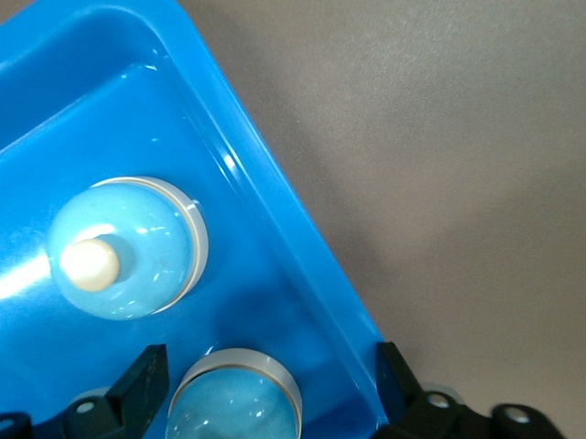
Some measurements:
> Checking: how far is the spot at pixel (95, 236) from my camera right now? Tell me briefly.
Around 13.2cm.
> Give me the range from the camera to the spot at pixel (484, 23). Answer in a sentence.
I'd estimate 15.8cm.
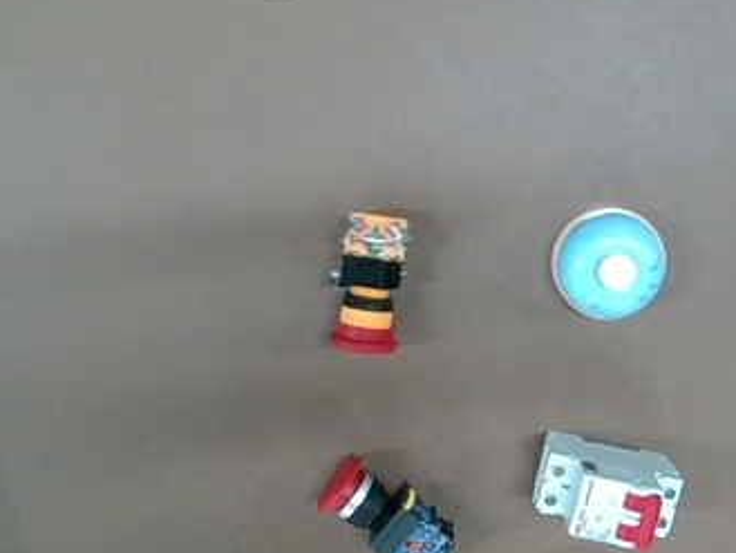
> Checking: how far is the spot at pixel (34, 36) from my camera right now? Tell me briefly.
Around 51.2cm.
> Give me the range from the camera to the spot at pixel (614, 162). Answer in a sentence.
I'd estimate 48.1cm.
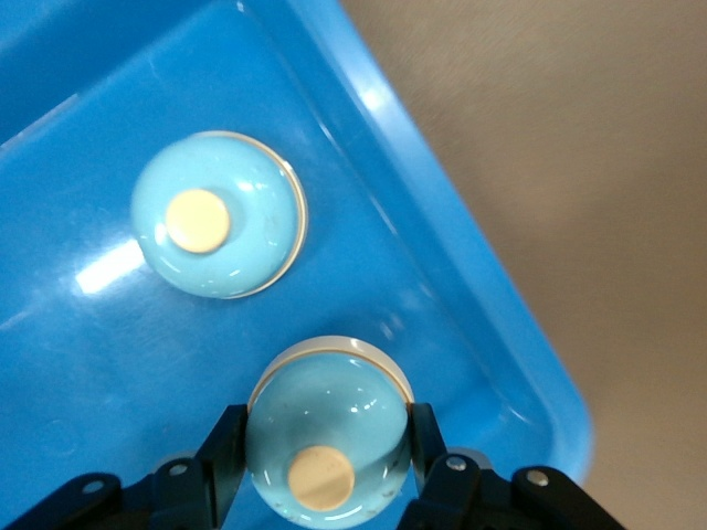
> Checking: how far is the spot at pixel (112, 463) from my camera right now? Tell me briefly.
Around 18.8cm.
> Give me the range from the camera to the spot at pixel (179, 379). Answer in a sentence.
I'd estimate 18.4cm.
